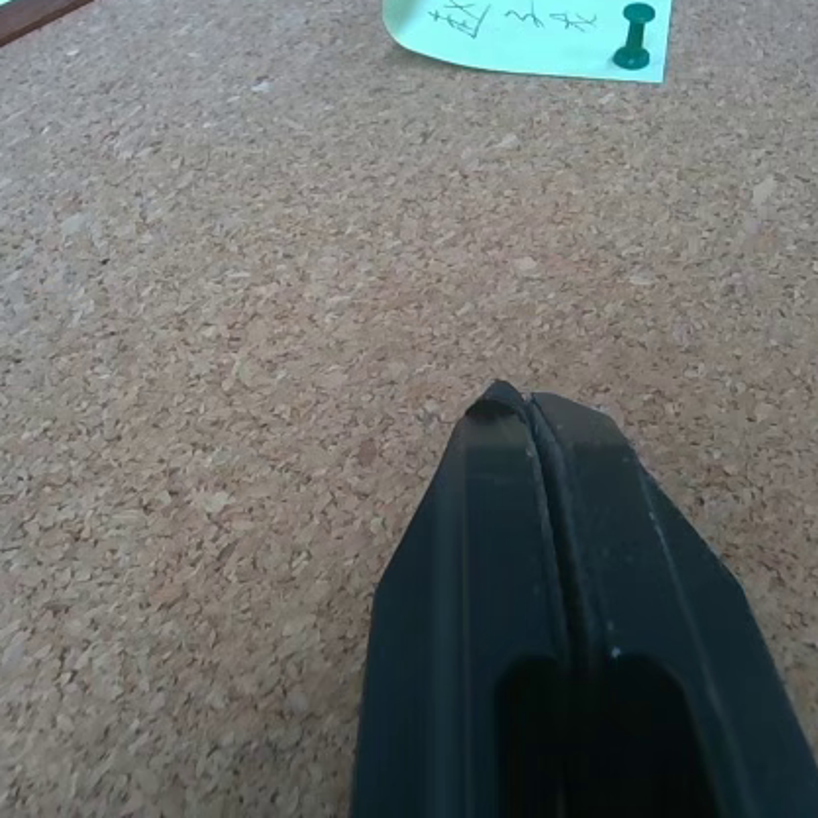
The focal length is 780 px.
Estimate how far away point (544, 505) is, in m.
0.075
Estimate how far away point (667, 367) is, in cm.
11.4
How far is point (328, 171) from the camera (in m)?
0.151
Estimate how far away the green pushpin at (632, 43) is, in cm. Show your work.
True size ≈ 1.4 cm
Opposite edges: (630, 69), (636, 3)
Apparent size = sqrt((636 - 630)^2 + (69 - 3)^2) = 66 px
Distance from the camera = focal length * true size / apparent size = 780 * 1.4 / 66 = 16.5 cm
